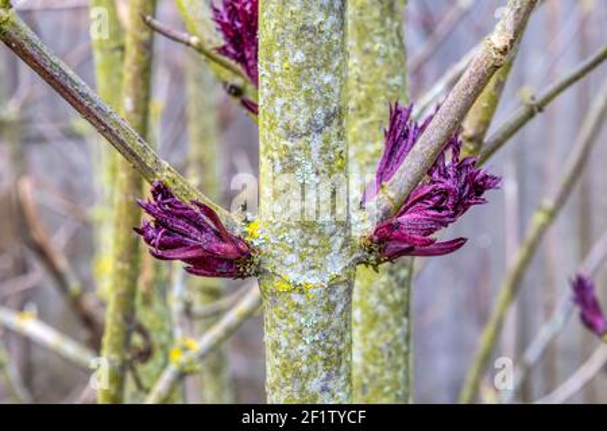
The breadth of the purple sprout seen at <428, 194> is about 3.3 cm.
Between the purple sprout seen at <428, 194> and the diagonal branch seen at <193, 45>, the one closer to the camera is the purple sprout.
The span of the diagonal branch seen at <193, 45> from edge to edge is 0.4 cm.
